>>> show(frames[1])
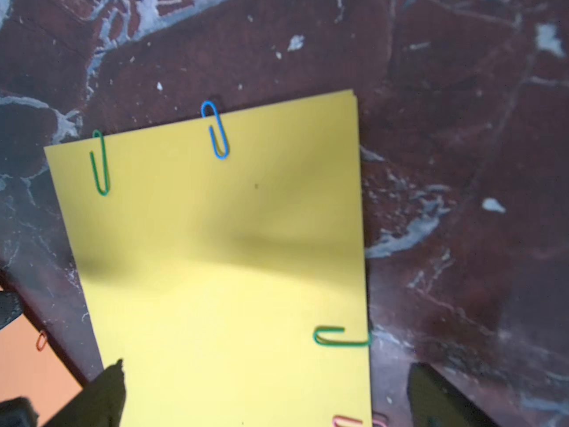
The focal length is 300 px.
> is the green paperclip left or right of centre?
Left
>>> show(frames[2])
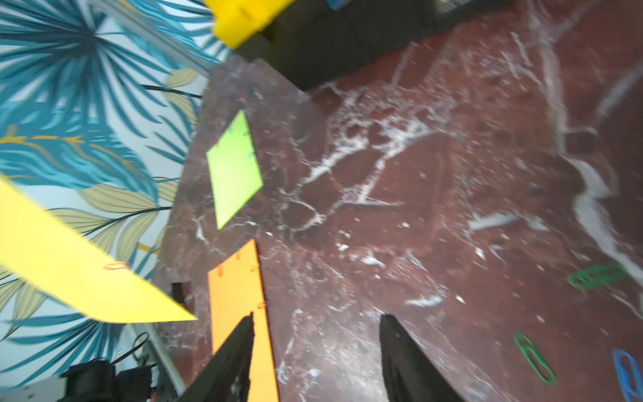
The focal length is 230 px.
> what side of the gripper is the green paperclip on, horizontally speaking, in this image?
Right
